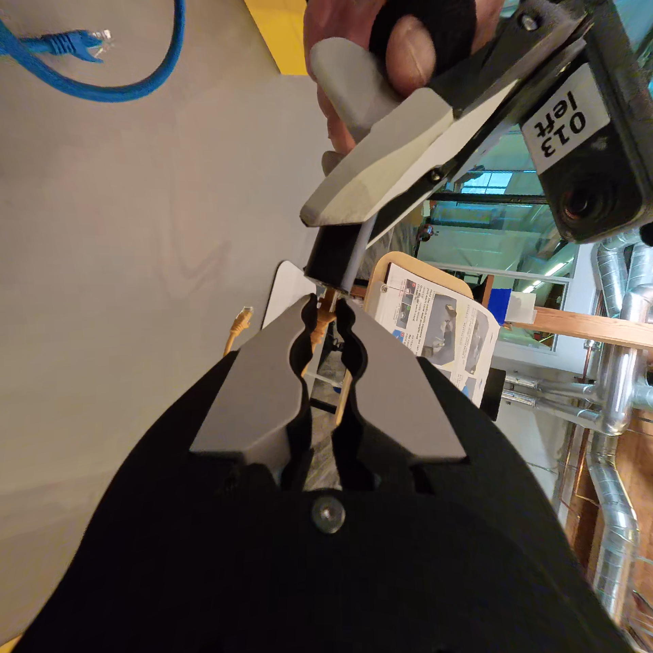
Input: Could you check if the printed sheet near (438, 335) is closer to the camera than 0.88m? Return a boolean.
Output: true
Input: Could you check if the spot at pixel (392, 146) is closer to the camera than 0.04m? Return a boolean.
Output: false
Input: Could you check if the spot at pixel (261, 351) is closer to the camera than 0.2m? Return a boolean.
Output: true
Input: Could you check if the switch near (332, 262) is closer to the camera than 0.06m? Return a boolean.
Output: false
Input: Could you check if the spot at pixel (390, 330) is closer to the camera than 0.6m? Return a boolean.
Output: true
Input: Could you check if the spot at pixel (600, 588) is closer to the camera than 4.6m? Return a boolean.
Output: true
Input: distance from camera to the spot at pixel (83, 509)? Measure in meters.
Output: Somewhere near 0.252m.
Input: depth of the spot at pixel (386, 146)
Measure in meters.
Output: That's 0.086m.
